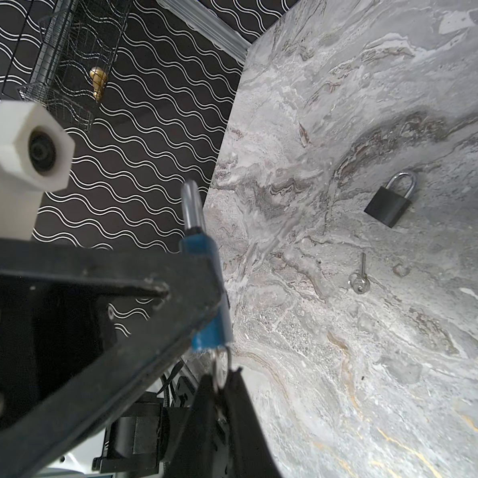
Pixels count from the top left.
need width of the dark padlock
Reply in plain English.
The estimated width of the dark padlock is 3.1 centimeters.
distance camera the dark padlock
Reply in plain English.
From the lens, the dark padlock is about 25.9 centimeters away.
